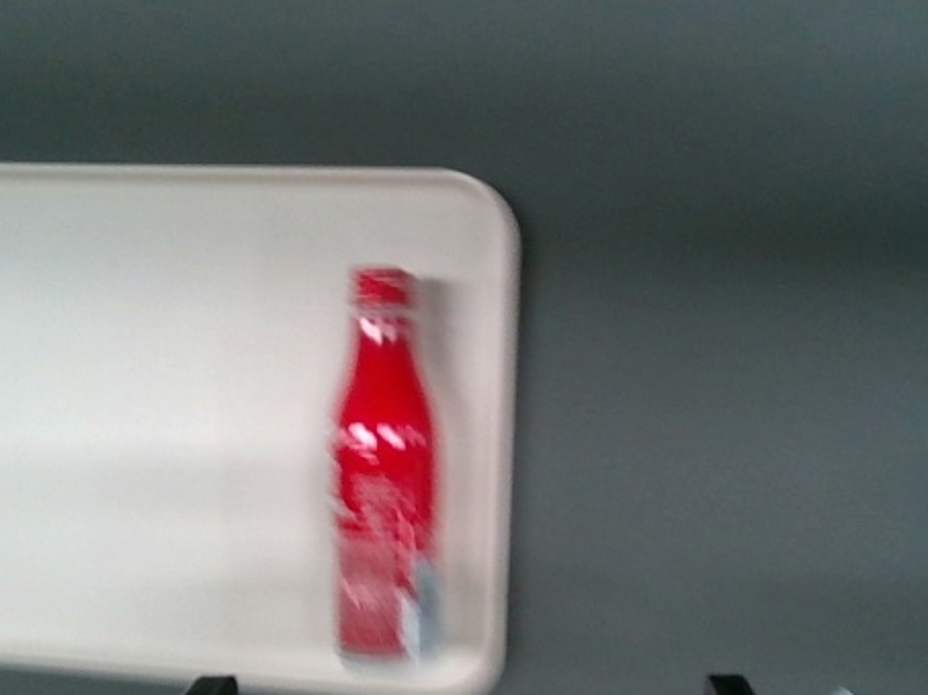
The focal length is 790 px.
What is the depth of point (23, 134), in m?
0.41
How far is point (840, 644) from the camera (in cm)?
40.2
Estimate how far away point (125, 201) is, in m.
0.41
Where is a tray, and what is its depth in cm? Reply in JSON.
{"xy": [97, 398], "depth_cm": 42.2}
